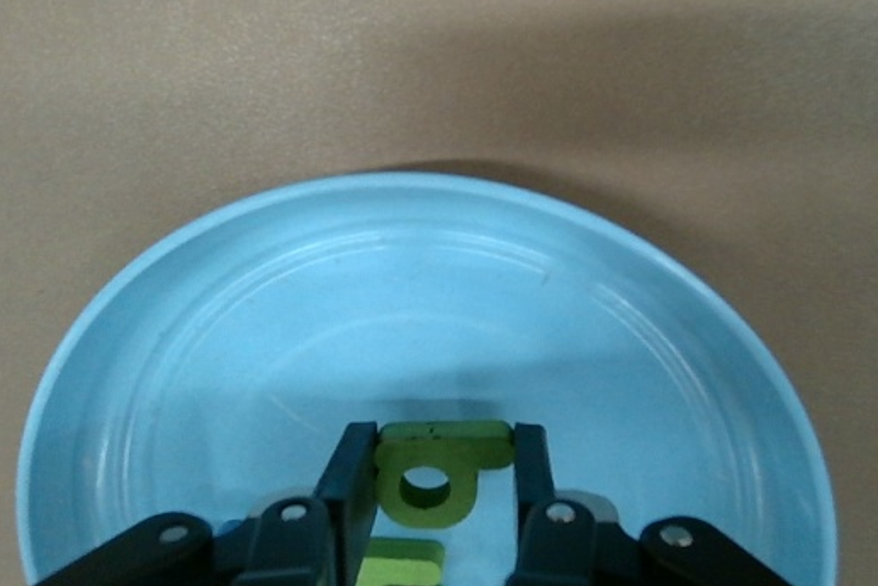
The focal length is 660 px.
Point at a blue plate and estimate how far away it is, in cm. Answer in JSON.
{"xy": [326, 304], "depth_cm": 16.8}
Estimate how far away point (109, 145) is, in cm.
16.7
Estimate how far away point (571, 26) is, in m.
0.15
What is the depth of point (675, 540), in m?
0.11
